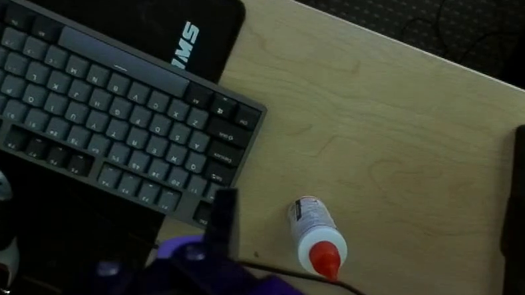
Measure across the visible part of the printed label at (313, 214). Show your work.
True size ≈ 3.7 cm
Edge pixels: (290, 223), (327, 209)
Size in pixels = √((327 - 290)² + (223 - 209)²) = 40 px
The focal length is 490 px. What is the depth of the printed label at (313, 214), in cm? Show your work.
Distance from the camera = focal length · true size / size in pixels = 490 · 3.7 / 40 = 45.3 cm
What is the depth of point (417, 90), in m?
0.495
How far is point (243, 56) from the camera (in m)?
0.476
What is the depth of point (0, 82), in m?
0.436
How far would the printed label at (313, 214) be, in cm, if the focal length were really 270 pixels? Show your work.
Distance from the camera = focal length · true size / size in pixels = 270 · 3.7 / 40 = 25.0 cm
